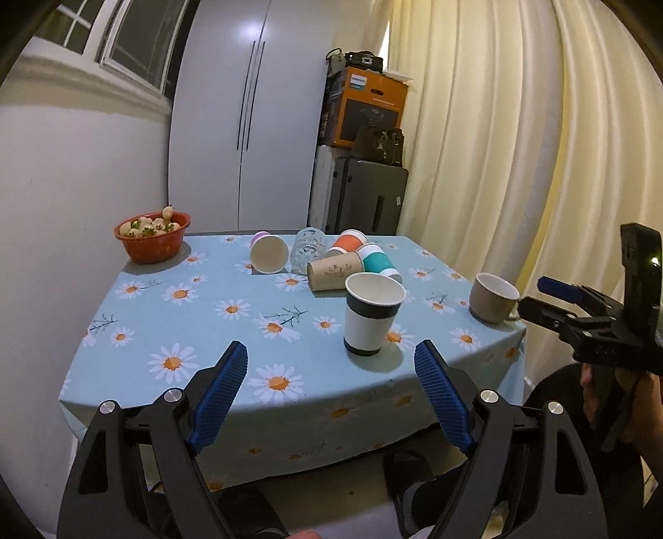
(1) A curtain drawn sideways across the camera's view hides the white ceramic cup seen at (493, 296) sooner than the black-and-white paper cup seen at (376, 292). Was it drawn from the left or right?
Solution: right
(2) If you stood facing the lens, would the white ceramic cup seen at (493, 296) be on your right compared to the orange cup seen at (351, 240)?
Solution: no
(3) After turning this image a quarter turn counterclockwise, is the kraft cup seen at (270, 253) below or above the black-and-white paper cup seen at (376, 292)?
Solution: below
